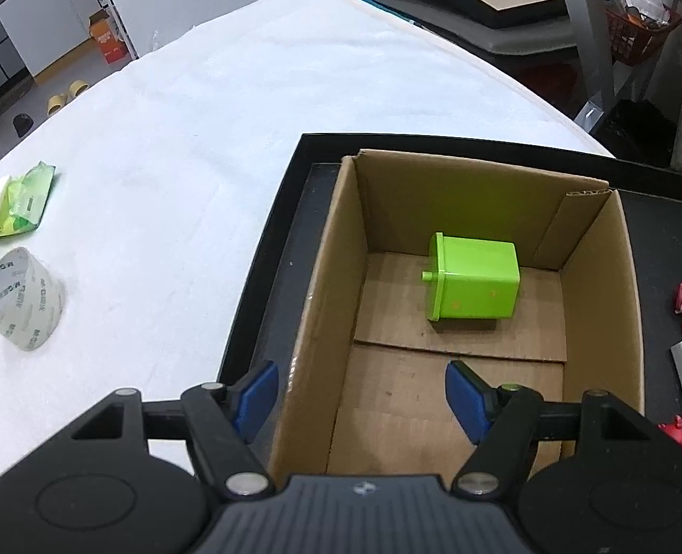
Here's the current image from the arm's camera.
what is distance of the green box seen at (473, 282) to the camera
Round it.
approx. 21 centimetres
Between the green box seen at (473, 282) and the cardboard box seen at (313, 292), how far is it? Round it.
approx. 9 centimetres
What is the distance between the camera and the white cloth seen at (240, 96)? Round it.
approx. 43 centimetres
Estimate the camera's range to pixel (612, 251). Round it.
approx. 17 centimetres
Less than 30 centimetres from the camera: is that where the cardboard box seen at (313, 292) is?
yes
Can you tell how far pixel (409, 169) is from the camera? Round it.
approx. 21 centimetres
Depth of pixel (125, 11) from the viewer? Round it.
approx. 110 centimetres
